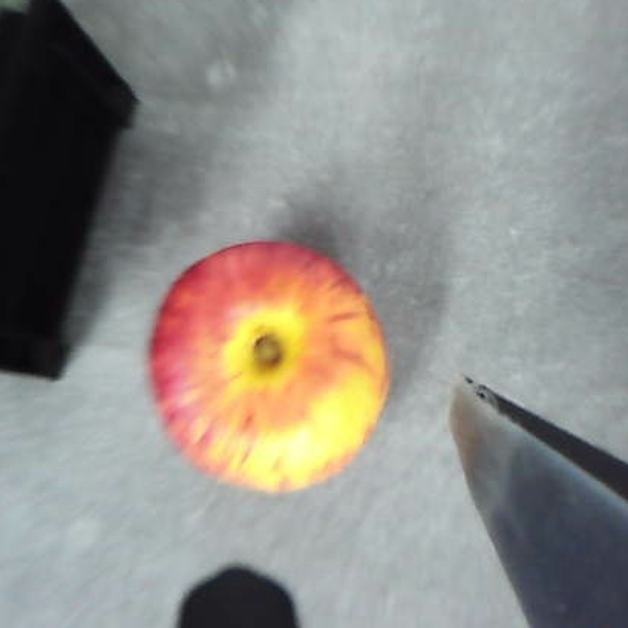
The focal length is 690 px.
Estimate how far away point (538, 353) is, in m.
0.23
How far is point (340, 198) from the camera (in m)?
0.26
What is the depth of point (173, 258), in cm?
26.7
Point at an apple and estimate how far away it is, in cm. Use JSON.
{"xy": [270, 356], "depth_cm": 18.7}
